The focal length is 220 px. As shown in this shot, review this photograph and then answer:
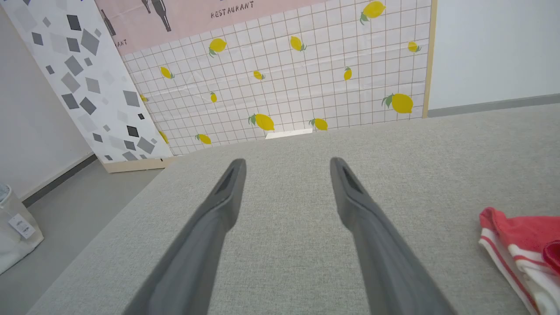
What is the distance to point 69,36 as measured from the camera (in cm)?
93.9

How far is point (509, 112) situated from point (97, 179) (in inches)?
77.56

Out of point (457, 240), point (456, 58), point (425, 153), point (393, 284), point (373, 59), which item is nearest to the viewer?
point (393, 284)

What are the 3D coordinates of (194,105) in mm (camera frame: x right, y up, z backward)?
(-405, 219, -1042)

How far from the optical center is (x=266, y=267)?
8.46 inches

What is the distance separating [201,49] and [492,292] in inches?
40.67

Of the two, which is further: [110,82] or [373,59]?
[110,82]

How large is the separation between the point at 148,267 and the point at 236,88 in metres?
0.825

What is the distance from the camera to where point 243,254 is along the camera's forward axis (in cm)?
23.3

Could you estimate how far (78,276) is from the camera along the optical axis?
0.871ft

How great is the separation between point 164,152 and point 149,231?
106.0 cm

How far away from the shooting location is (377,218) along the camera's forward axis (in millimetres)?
86

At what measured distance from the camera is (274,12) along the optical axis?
0.780 metres

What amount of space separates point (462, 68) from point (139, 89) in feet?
4.987

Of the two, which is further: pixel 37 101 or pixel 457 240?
pixel 37 101

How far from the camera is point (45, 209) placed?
4.130ft

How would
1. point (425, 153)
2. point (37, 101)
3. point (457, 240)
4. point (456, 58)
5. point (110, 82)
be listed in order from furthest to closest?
point (37, 101)
point (110, 82)
point (456, 58)
point (425, 153)
point (457, 240)

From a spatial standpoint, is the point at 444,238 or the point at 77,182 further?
the point at 77,182

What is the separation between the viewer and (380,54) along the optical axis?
2.614ft

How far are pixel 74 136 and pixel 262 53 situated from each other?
1.643m

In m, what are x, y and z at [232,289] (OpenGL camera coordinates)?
(-0.043, -0.134, -0.204)

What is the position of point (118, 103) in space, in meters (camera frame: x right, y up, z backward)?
(-0.827, 0.246, -1.103)

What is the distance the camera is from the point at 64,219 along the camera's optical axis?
1121 millimetres
